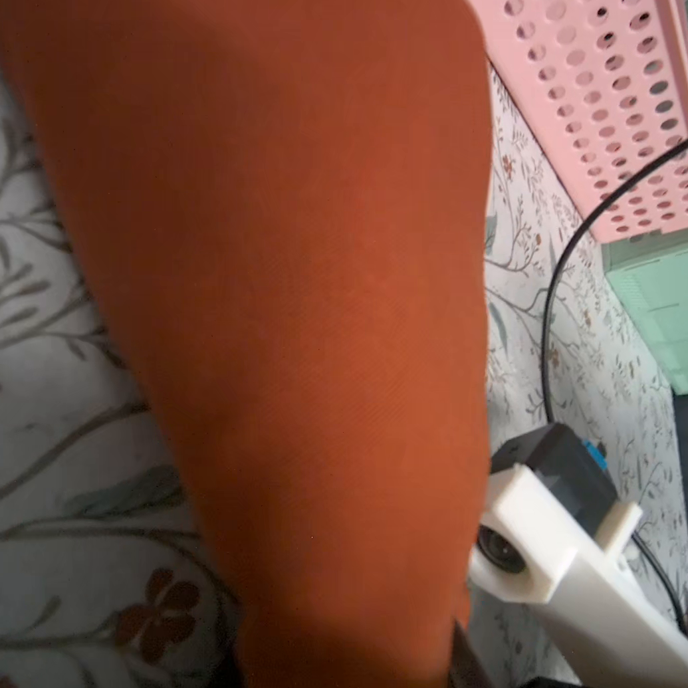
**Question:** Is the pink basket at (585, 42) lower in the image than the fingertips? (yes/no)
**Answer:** No.

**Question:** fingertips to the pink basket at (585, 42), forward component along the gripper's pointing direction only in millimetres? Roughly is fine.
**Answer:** 222 mm or so.

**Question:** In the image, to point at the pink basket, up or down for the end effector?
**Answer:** Go up to aim at the pink basket.

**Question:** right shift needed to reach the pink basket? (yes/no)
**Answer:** Yes.

